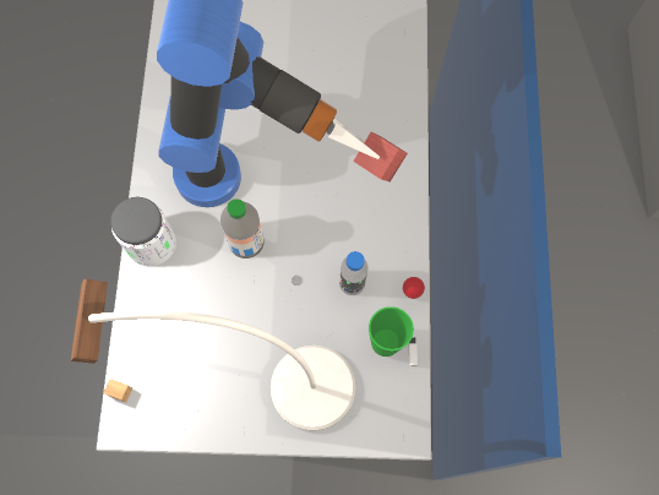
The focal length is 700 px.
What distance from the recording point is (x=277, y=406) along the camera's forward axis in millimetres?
1170

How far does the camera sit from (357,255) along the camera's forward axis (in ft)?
3.769

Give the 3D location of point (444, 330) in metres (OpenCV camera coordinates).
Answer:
(0.288, 0.207, 1.738)

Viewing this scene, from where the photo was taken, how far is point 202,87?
0.981m

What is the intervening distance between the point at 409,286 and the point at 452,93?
724 mm

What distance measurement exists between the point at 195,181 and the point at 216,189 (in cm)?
3.9

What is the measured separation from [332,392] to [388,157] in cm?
40.5

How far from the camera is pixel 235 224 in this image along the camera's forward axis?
1163 millimetres

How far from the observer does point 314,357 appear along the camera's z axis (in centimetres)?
120.0

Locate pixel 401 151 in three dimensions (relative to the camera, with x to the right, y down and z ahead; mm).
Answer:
(117, -156, 1146)

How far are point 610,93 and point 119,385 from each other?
1.783m

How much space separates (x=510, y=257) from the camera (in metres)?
1.125

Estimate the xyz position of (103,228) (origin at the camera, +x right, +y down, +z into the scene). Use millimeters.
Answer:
(-652, -54, 2046)

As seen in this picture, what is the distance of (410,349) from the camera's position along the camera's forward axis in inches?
47.81

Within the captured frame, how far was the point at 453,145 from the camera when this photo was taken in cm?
171.4

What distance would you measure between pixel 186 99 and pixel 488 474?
1.298 metres

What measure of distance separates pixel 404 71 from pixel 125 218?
0.628m

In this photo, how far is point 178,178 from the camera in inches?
51.03
